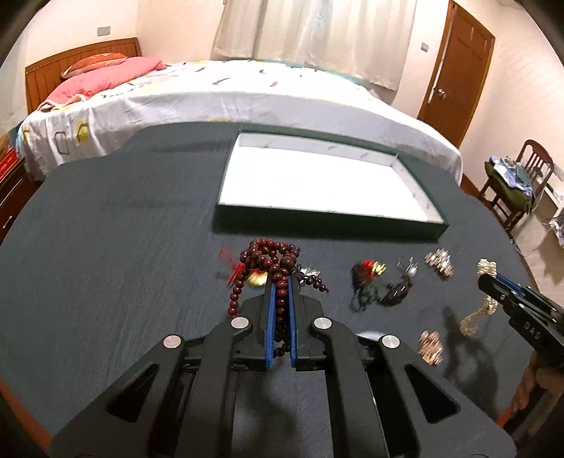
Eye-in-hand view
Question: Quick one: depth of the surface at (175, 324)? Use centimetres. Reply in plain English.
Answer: Looking through the camera, the surface at (175, 324) is about 15.6 centimetres away.

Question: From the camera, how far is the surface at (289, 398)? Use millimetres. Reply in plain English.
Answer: Relative to the camera, the surface at (289, 398) sits at a depth of 129 millimetres.

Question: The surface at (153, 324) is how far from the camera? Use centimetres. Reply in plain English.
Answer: The range from the camera to the surface at (153, 324) is 15.1 centimetres.

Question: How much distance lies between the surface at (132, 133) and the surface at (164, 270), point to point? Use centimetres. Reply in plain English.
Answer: Measured in 3D, the distance from the surface at (132, 133) to the surface at (164, 270) is 56.8 centimetres.

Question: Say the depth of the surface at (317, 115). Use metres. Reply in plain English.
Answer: Along the camera's viewing axis, the surface at (317, 115) is 0.520 metres out.

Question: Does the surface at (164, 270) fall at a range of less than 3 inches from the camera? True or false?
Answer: False.

